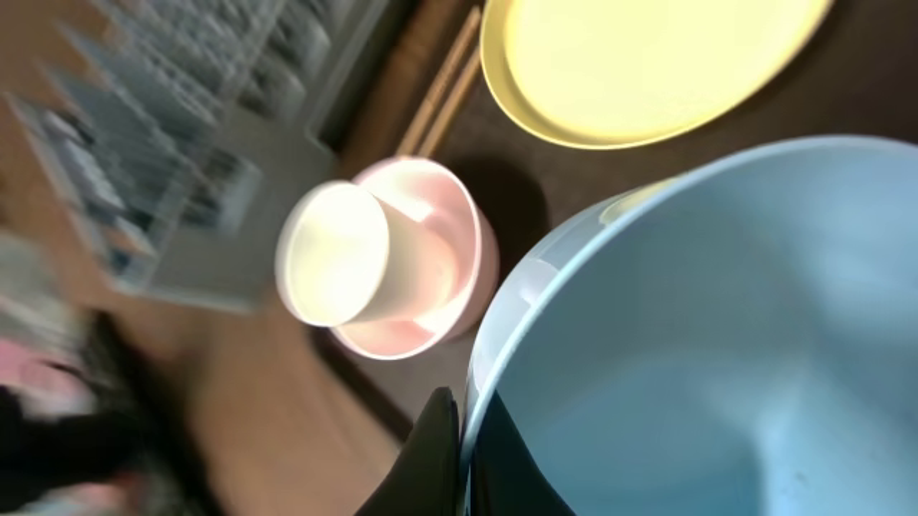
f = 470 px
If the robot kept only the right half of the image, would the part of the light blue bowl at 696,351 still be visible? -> Yes.
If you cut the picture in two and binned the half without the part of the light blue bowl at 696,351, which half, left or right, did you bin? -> Left.
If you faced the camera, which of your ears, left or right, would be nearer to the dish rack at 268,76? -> Right.
